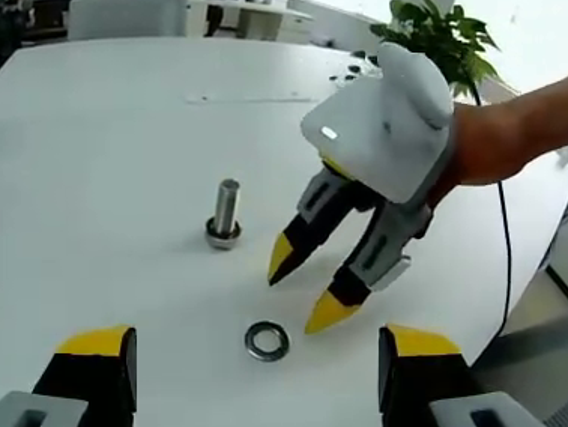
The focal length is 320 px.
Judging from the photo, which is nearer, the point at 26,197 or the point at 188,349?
the point at 188,349

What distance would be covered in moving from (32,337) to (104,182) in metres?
0.21

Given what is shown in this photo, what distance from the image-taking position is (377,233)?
204 millimetres

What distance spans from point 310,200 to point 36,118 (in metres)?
0.48

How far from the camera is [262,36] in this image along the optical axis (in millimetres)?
3094

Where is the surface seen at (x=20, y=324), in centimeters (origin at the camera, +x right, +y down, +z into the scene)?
(-21.0, 9.6, 18.1)

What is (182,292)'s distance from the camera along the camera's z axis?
25.9 cm

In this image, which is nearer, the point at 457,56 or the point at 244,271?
the point at 244,271

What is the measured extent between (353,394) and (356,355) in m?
0.04

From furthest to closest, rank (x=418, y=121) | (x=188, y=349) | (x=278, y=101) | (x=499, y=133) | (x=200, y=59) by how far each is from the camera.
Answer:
(x=200, y=59)
(x=278, y=101)
(x=188, y=349)
(x=499, y=133)
(x=418, y=121)

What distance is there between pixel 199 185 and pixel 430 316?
12.01 inches

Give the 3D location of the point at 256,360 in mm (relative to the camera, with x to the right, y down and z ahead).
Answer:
(-19, 116, 231)

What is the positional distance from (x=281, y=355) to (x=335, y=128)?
0.18 m

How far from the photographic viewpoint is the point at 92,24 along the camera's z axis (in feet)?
2.62

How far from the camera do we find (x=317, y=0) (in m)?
3.69

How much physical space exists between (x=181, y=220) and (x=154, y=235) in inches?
1.42

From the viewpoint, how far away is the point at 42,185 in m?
0.30

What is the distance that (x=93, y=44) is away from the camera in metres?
0.78

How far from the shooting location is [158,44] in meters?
0.86

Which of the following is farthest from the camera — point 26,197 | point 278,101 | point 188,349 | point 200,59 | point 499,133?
point 200,59

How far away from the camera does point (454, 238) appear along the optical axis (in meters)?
0.42

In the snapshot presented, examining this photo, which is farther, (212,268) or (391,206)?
(212,268)

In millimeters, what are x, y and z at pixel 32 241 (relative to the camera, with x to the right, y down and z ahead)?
(-247, 33, 242)
